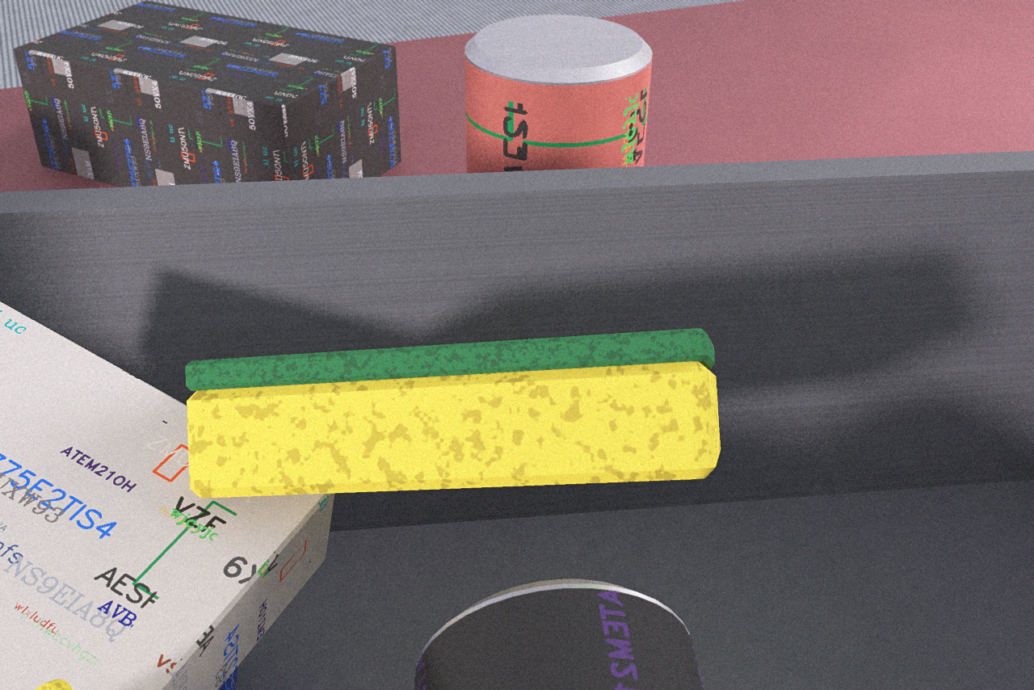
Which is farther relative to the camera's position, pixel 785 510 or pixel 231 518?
pixel 785 510

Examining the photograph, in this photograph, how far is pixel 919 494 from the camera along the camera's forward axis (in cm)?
37.3

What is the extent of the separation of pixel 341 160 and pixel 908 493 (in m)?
0.314

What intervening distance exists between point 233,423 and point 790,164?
17.7cm

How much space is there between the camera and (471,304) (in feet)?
1.030

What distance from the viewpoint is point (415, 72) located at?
72.0 cm

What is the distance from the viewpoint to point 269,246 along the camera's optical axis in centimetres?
29.6

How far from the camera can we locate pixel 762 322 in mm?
330

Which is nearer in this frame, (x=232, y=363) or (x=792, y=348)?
(x=232, y=363)

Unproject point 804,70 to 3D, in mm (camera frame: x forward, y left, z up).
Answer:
(731, -190, 181)

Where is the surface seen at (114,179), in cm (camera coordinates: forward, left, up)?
(56.9, 20.7, 8.5)

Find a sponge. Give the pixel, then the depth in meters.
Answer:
(456, 416), 0.209 meters

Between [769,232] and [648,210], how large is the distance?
37 mm

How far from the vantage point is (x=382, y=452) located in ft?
0.695

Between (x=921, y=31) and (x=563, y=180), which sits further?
(x=921, y=31)

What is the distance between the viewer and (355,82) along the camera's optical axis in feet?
1.776

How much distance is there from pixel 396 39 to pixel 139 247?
343.0 cm

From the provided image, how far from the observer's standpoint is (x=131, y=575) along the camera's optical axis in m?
0.210
